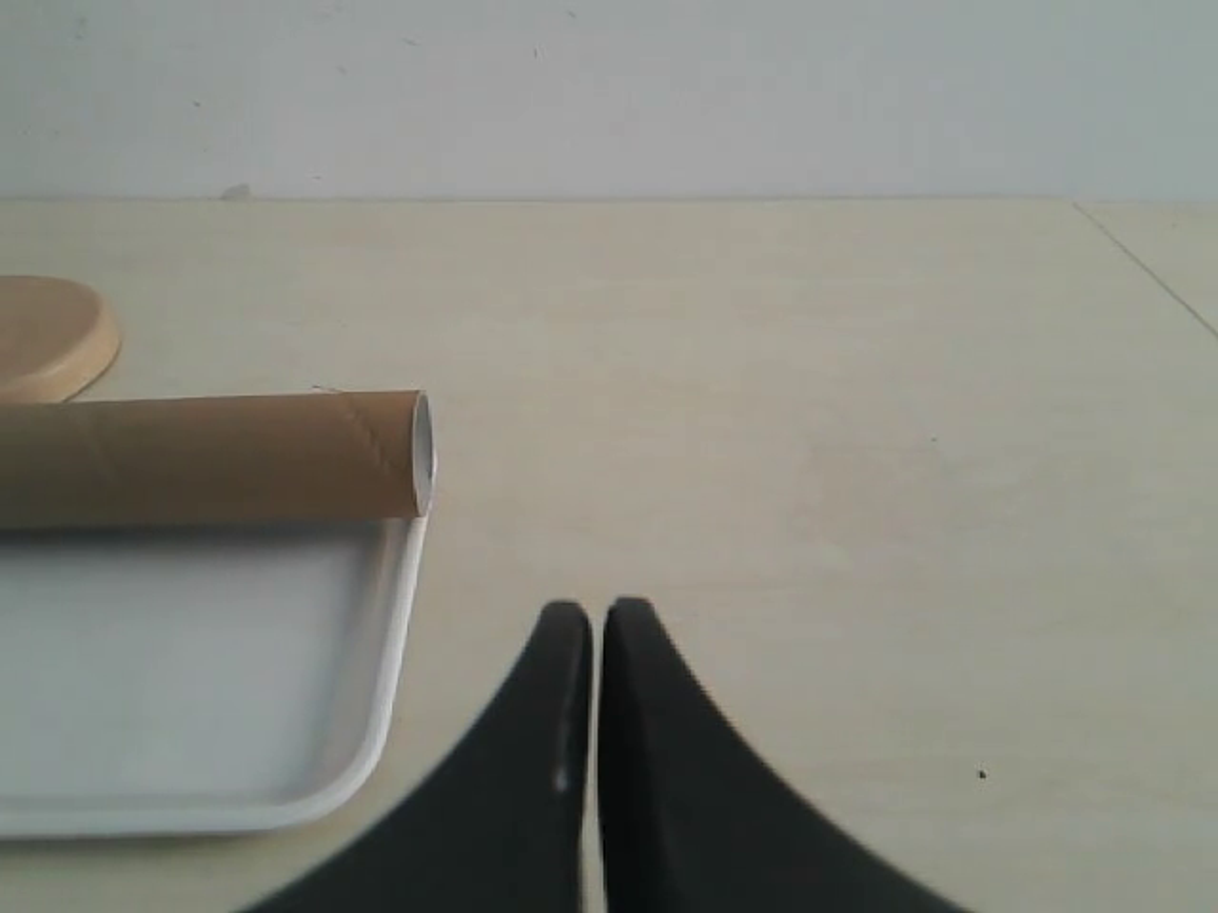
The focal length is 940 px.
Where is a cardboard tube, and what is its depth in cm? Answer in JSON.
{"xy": [318, 455], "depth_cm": 34.5}
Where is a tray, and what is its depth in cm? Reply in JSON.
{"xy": [200, 676], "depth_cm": 32.9}
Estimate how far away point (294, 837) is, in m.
0.281
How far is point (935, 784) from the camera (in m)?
0.298
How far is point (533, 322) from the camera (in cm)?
52.9
